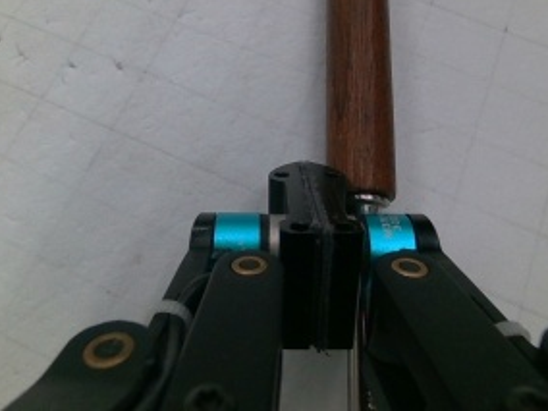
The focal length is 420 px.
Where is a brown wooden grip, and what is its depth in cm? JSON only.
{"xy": [359, 93], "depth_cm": 11.2}
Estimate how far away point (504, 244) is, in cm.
11.1
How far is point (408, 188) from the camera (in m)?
0.115
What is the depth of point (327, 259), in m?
0.075
